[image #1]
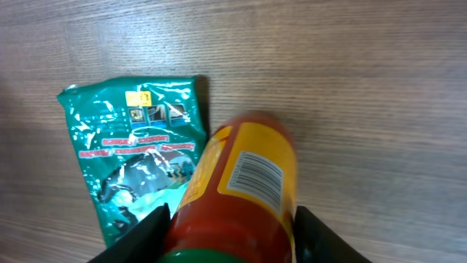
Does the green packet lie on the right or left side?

left

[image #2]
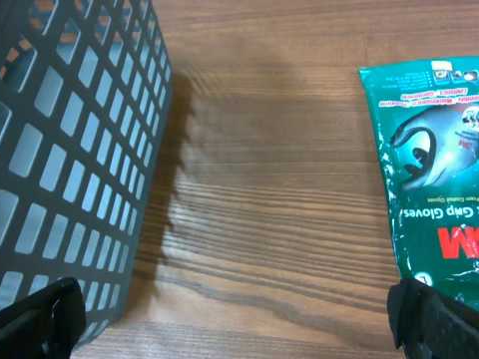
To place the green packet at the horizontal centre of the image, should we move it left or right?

left

